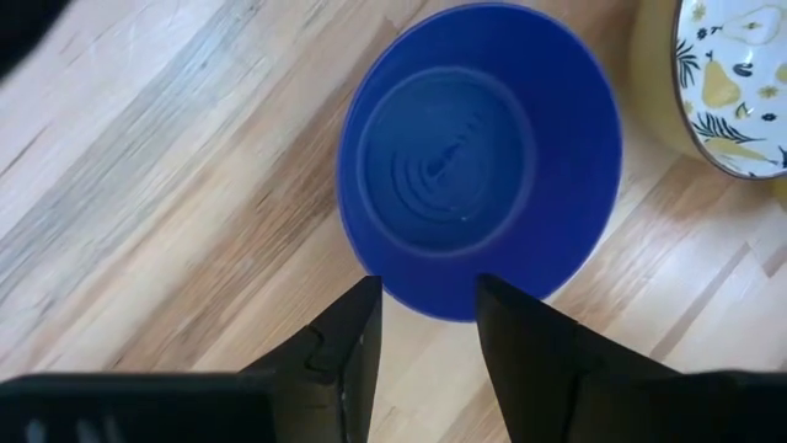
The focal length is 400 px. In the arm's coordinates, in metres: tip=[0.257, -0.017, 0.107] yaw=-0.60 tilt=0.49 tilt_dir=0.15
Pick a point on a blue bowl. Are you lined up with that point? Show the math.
Blue bowl: pixel (480, 172)
Where the gripper would land: (353, 262)
Error right in the picture ≈ 0.063 m
Error up in the picture ≈ 0.043 m
Picture right, in the arm's axes = (cos(yaw), sin(yaw)) = (cos(-0.60), sin(-0.60)) = (0.825, -0.565)
Picture up, in the arm's axes = (-sin(yaw), cos(yaw)) = (0.565, 0.825)
Move = error right · picture right + error up · picture up = 0.063 · (0.825, -0.565) + 0.043 · (0.565, 0.825) = (0.076, 0.000) m
Target = tip + move = (0.257, -0.017) + (0.076, 0.000) = (0.333, -0.017) m
Distance to move = √(0.076² + 0.000²) = 0.076 m
Lined up (within 0.02 m)? 0.076 ≥ 0.02, so no
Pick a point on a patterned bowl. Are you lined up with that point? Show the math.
Patterned bowl: pixel (708, 85)
Where the gripper would land: (353, 262)
Error right in the picture ≈ 0.186 m
Error up in the picture ≈ 0.091 m
Picture right, in the arm's axes = (cos(yaw), sin(yaw)) = (cos(-0.60), sin(-0.60)) = (0.825, -0.565)
Picture up, in the arm's axes = (-sin(yaw), cos(yaw)) = (0.565, 0.825)
Move = error right · picture right + error up · picture up = 0.186 · (0.825, -0.565) + 0.091 · (0.565, 0.825) = (0.205, -0.030) m
Target = tip + move = (0.257, -0.017) + (0.205, -0.030) = (0.462, -0.047) m
Distance to move = √(0.205² + (-0.030)²) = 0.207 m
Lined up (within 0.02 m)? 0.207 ≥ 0.02, so no
